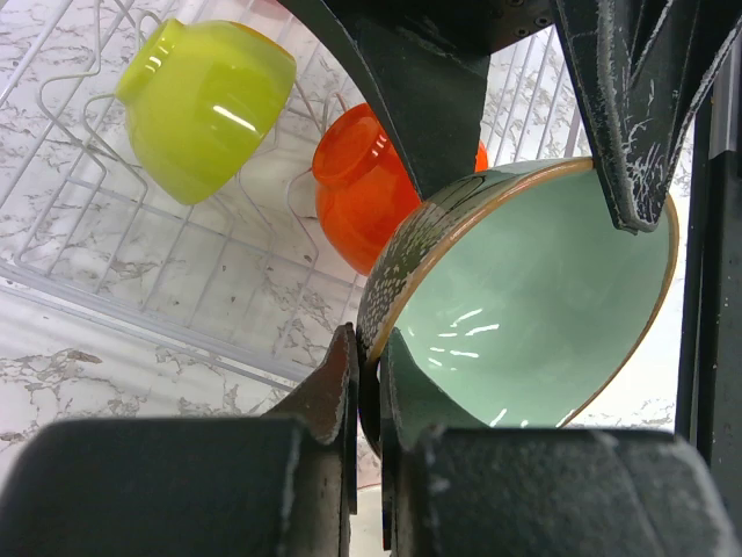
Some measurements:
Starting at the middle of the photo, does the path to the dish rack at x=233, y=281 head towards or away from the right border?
away from
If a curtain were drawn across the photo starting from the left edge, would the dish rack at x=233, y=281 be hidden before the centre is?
yes
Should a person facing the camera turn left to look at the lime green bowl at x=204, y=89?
no
